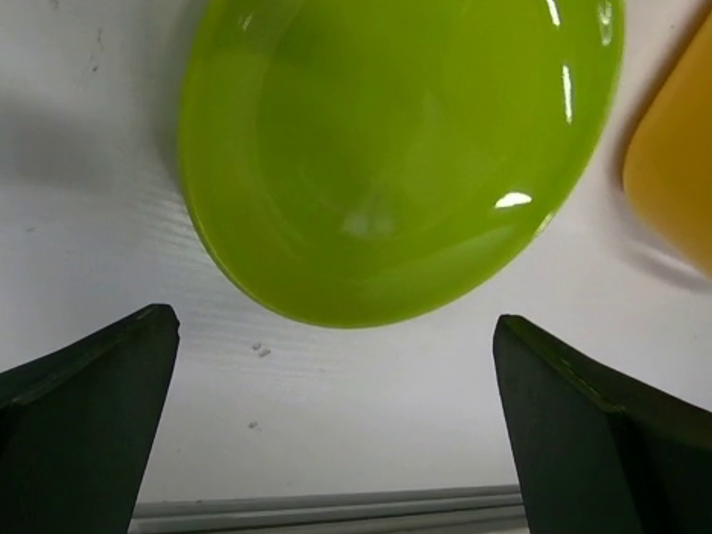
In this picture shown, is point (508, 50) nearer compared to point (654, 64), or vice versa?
point (508, 50)

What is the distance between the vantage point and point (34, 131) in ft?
0.479

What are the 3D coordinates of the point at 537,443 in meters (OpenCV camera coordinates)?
(0.034, 0.033, 0.114)

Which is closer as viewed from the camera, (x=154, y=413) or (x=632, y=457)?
(x=632, y=457)

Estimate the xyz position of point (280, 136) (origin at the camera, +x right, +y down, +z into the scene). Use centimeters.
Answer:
(-2.2, -3.7, 17.1)

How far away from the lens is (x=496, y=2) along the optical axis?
0.177 m

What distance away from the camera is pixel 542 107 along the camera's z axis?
0.675 ft

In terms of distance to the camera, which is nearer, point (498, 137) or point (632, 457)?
point (632, 457)

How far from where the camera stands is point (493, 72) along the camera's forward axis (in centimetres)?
19.1

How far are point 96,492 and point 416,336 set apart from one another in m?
0.169

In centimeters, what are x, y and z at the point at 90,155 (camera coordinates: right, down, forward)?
(-7.0, -2.9, 15.5)

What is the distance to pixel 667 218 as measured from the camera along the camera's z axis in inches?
9.16

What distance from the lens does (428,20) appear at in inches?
6.74

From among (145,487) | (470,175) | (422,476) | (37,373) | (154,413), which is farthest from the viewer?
(422,476)

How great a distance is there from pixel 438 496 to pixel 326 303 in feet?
0.664

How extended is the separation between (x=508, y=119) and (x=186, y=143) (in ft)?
0.365

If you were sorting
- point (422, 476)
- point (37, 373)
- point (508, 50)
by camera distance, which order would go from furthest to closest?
point (422, 476)
point (508, 50)
point (37, 373)

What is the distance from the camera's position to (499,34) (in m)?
0.184

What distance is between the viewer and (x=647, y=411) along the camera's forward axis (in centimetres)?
8.4

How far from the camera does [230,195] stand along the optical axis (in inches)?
6.67

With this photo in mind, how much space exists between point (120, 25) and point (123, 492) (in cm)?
10.6

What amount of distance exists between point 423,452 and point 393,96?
20.5 centimetres

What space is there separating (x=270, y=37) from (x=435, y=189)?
0.268 feet
